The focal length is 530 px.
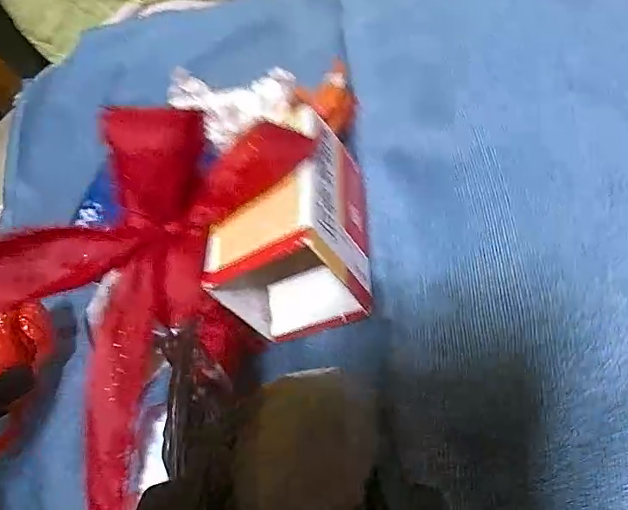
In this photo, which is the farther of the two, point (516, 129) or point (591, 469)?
point (516, 129)

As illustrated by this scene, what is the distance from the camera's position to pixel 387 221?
0.693ft

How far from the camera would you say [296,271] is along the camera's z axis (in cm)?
18.4

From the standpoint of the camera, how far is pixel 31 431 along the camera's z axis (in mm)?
292

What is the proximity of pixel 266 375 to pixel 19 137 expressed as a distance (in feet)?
2.06

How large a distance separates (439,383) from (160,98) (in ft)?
1.52

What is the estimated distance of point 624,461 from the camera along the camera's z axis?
11.1 cm

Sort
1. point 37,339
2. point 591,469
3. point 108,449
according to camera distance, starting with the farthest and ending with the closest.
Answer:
1. point 37,339
2. point 108,449
3. point 591,469

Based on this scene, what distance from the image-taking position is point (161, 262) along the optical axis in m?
0.19

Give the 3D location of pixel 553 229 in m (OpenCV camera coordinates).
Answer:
(0.082, -0.010, 0.167)

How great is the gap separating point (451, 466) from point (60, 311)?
0.976 ft

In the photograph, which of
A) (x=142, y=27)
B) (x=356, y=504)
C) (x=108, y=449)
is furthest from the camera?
(x=142, y=27)

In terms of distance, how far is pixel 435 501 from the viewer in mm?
90

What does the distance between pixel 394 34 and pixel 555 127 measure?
0.483ft

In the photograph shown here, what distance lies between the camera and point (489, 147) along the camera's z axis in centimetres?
20.6

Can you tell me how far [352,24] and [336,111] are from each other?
4.92 inches

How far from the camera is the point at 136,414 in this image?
0.556 ft

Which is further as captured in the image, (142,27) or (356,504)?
(142,27)

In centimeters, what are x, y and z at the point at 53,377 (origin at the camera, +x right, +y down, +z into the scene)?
(-17.4, 8.0, 31.4)

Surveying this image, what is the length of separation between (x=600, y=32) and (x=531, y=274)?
0.470 feet

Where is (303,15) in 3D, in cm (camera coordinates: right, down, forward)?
(-0.7, -20.6, 42.0)

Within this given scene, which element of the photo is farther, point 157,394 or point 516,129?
point 516,129

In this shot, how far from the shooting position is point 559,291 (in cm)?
15.2
